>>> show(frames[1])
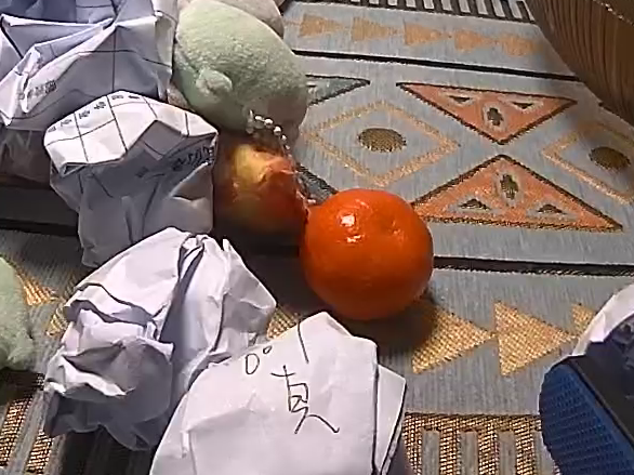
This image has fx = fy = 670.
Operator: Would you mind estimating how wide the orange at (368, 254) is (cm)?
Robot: 3.8
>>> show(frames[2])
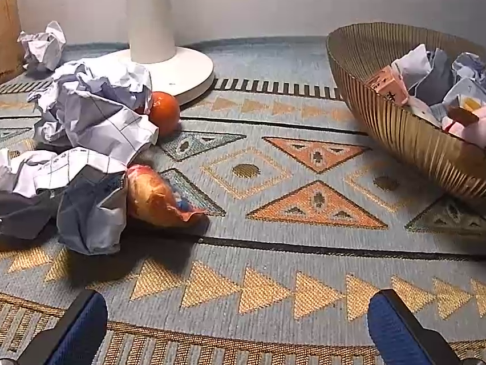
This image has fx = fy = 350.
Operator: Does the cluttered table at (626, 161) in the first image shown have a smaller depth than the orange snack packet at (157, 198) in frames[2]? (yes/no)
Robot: No
